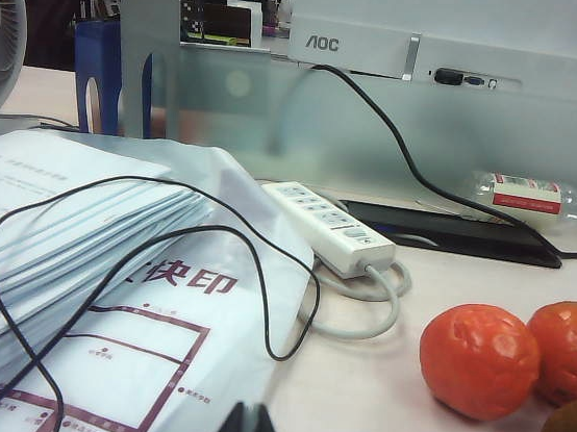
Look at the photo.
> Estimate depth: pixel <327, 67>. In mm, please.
619 mm
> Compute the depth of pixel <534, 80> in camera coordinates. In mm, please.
716 mm
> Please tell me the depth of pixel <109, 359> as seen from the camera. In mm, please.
299 mm
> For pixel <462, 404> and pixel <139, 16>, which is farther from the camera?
pixel <139, 16>
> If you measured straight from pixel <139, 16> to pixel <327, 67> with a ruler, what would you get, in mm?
237 mm
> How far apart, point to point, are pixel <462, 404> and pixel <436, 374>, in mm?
23 mm
